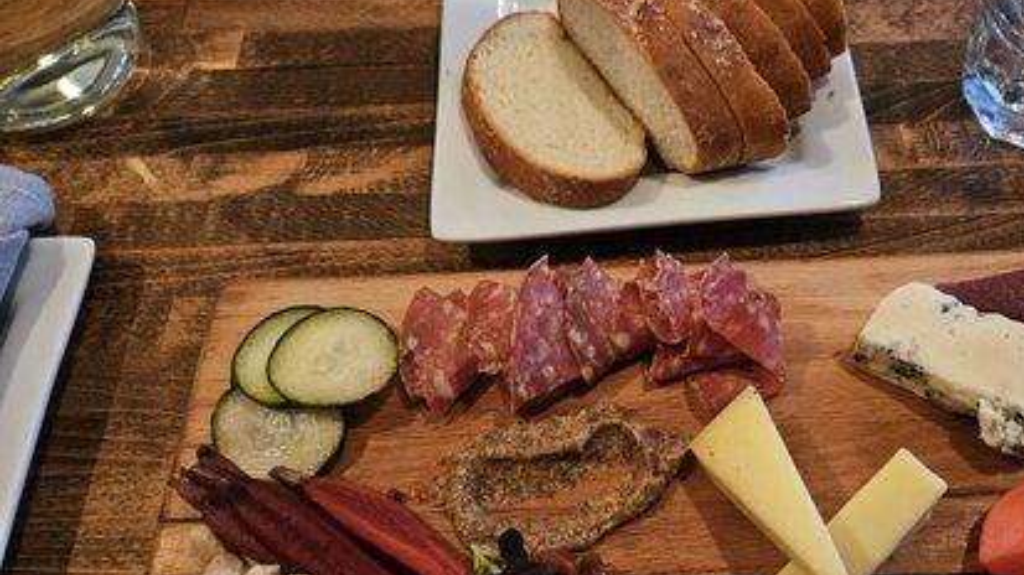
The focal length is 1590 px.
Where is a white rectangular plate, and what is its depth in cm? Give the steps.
Pixel: (655, 194)
Edges: (442, 50), (878, 194)
Apparent span = √((878 − 442)² + (194 − 50)²) = 459 px
Physical span ≈ 19.0 cm
Distance from the camera = focal length × physical span / apparent span = 1590 × 19.0 / 459 = 65.8 cm
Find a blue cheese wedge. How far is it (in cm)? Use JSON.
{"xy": [973, 365], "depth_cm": 58.4}
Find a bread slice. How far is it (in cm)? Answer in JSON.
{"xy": [650, 70], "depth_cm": 64.3}
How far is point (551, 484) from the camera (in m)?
0.589
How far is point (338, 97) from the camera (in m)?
0.716
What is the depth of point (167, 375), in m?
0.633
